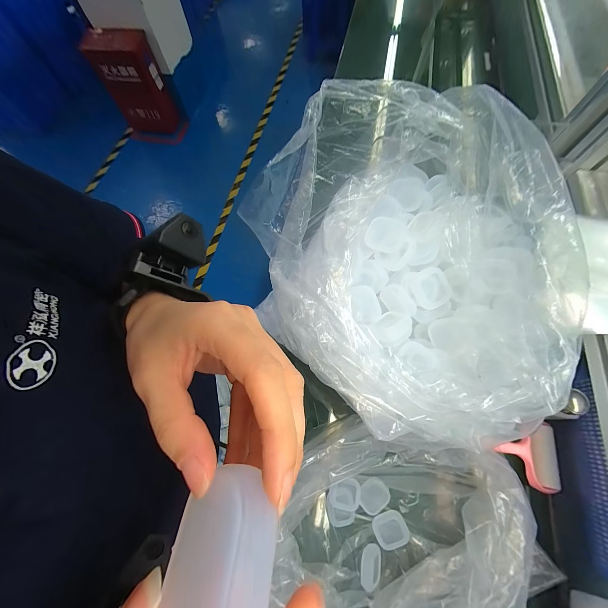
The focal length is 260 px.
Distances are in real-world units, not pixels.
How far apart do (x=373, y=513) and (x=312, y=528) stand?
11.1cm

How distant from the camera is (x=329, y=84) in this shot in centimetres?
28.4

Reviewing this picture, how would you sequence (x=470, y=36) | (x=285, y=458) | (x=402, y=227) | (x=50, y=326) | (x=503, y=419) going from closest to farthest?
(x=285, y=458) < (x=50, y=326) < (x=503, y=419) < (x=402, y=227) < (x=470, y=36)

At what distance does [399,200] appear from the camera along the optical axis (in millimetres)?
396

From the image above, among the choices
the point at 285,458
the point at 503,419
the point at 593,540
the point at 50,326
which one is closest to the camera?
the point at 285,458

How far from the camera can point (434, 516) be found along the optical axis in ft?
1.510

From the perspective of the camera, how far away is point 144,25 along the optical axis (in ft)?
4.450

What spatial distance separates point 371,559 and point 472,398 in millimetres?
390

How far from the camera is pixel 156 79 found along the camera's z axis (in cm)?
164.2

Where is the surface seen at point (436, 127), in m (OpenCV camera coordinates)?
(0.167, -0.223, 0.324)

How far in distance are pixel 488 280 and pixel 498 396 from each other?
19.0 centimetres

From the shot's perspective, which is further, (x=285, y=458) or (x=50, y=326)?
(x=50, y=326)

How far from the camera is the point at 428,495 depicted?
0.463 metres

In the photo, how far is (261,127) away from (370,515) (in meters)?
2.538

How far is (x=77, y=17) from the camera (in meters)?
1.574

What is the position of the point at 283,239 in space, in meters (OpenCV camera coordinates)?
(-0.030, -0.092, 0.368)

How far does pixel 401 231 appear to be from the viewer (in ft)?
1.201

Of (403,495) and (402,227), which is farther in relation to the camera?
(403,495)

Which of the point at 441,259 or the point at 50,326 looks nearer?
the point at 50,326

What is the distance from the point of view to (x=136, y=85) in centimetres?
161.8

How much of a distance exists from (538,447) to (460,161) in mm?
512

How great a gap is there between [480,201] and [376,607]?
57.7 centimetres

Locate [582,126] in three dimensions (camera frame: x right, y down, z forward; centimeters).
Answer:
(41.3, -26.3, 37.9)
